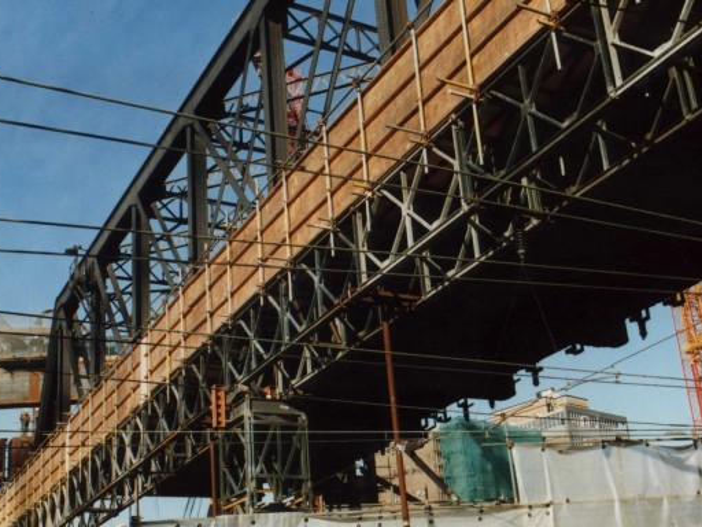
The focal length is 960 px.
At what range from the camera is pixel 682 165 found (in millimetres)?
10502

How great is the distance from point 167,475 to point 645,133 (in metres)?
15.9

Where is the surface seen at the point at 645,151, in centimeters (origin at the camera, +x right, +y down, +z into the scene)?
(317, -121, 1016)

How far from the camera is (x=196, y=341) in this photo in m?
21.7

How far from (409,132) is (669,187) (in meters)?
3.94

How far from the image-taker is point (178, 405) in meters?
21.9

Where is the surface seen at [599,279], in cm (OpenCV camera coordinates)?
(362, 23, 1377)

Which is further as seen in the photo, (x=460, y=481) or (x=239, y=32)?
(x=460, y=481)

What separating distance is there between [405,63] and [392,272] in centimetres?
327

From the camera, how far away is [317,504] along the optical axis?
22783mm

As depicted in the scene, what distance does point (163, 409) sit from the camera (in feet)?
75.4

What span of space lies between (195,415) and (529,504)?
9404mm

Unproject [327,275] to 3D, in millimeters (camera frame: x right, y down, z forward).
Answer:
(-404, 198, 16428)

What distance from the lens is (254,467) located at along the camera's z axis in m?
17.3

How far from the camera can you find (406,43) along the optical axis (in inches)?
575

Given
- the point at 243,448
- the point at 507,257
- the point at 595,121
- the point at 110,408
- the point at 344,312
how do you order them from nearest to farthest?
the point at 595,121 → the point at 507,257 → the point at 344,312 → the point at 243,448 → the point at 110,408

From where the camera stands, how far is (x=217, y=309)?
20.7 metres

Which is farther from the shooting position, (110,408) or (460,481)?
(460,481)

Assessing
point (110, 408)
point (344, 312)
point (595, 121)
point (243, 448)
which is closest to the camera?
point (595, 121)

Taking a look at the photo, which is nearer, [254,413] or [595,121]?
[595,121]

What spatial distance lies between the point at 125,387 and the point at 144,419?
8.07 feet

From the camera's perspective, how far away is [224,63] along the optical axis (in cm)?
2218

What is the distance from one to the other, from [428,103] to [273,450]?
7631mm
